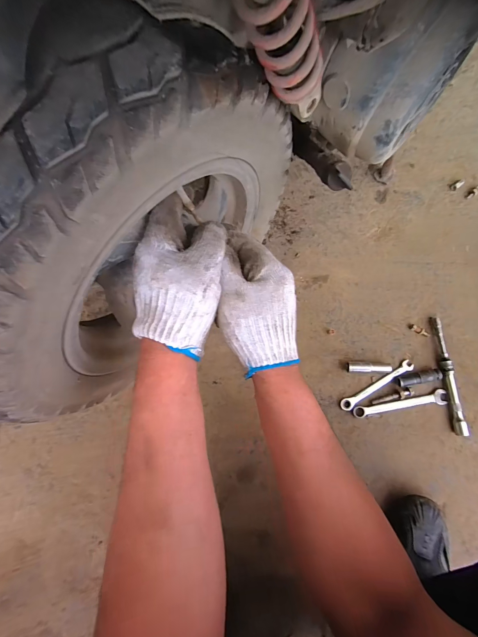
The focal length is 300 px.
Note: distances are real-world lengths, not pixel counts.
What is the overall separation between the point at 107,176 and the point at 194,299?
10.2 centimetres

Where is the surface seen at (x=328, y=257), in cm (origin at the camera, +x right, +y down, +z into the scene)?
(18.0, -11.8, 58.8)

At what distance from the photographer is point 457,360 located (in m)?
0.542

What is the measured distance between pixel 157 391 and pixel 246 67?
23.9cm

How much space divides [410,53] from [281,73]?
0.389 feet

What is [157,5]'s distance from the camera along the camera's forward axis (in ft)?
0.536

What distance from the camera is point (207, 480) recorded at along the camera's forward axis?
0.817 ft

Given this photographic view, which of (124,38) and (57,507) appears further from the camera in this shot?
(57,507)

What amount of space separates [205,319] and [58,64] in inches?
6.55

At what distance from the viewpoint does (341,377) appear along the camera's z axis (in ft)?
1.784

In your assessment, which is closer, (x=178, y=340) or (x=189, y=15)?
(x=189, y=15)

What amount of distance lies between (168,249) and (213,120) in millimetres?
100

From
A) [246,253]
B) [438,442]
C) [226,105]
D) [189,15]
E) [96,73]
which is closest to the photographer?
[96,73]

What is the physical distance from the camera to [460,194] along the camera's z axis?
60.7 cm

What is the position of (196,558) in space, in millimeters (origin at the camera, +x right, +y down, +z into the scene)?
(-30, 178, 215)

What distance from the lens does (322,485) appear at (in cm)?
24.9

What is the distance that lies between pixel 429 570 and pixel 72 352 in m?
0.598

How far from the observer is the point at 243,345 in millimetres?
264

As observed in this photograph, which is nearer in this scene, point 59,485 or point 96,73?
point 96,73

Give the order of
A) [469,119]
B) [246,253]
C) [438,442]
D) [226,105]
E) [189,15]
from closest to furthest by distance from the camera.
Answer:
[189,15] < [226,105] < [246,253] < [438,442] < [469,119]

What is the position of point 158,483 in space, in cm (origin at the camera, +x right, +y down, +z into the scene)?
(-6.0, 12.5, 22.4)

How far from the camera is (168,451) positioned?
0.761ft

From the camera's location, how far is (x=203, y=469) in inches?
9.81
